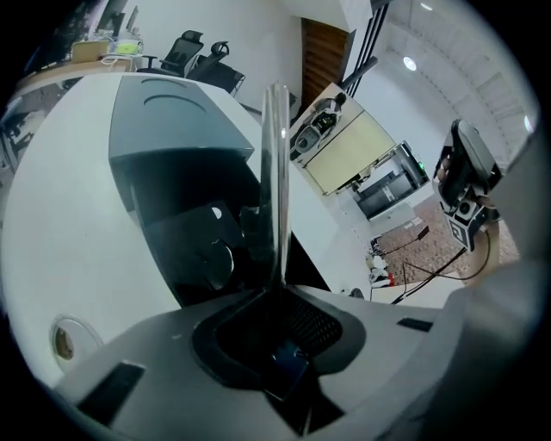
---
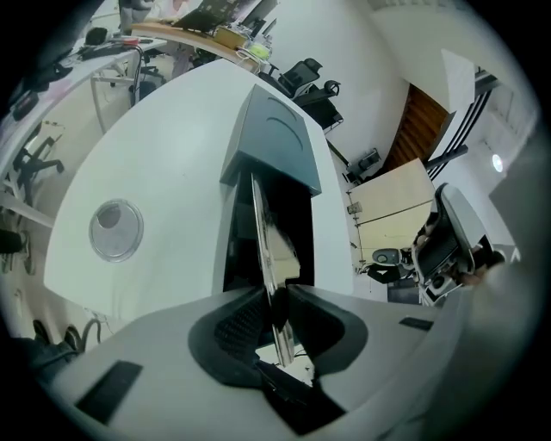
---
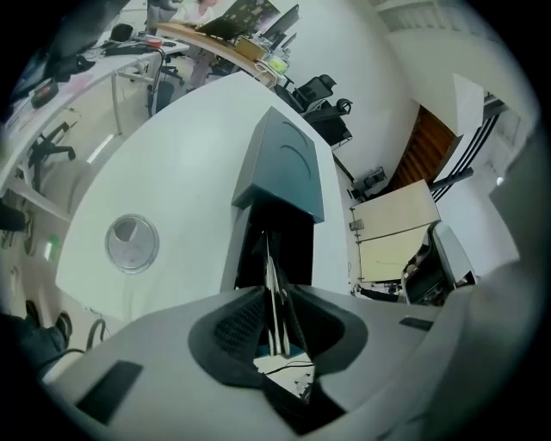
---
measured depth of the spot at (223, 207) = 0.17 metres
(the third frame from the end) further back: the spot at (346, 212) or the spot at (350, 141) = the spot at (346, 212)
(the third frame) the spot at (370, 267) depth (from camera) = 2.65 metres
